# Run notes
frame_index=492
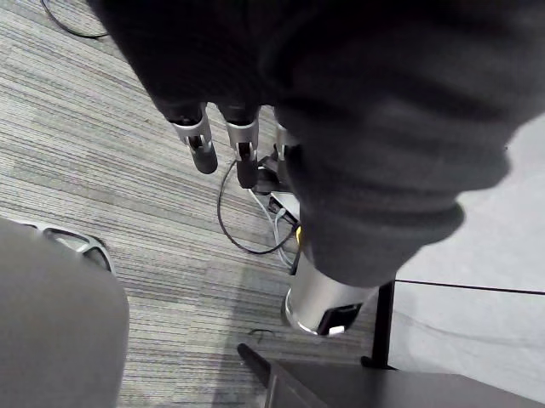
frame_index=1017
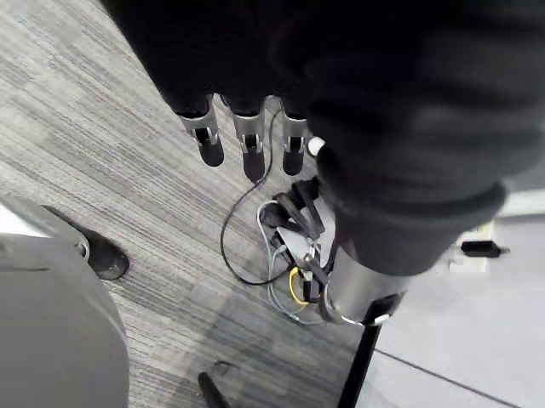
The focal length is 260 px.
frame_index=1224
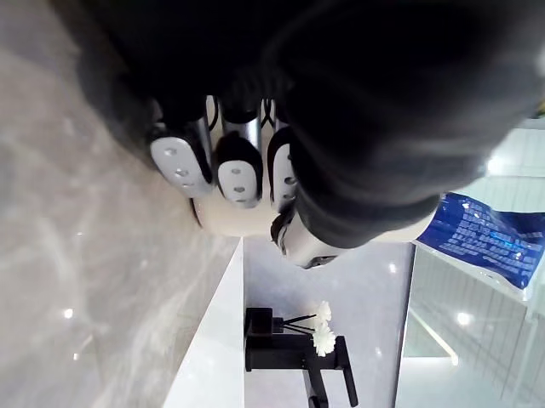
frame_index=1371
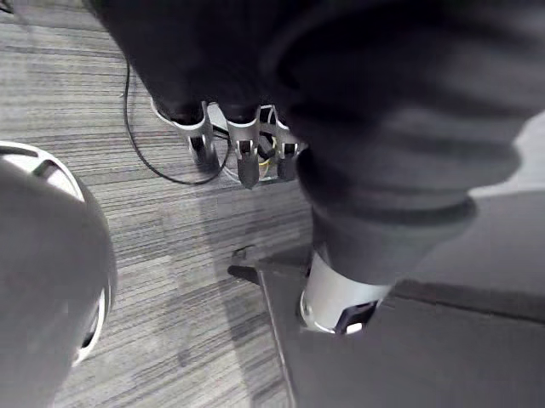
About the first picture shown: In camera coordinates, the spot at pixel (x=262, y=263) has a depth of 665 mm.
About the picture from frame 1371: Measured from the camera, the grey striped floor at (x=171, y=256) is 566 mm away.
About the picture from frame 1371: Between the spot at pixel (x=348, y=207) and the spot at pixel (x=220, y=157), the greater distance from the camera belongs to the spot at pixel (x=220, y=157).
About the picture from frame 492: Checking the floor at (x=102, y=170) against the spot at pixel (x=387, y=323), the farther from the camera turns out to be the spot at pixel (x=387, y=323).
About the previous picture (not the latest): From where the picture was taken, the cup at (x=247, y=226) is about 160 mm away.
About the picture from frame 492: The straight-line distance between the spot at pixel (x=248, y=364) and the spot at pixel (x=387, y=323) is 439 mm.
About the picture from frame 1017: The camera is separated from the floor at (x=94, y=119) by 531 mm.
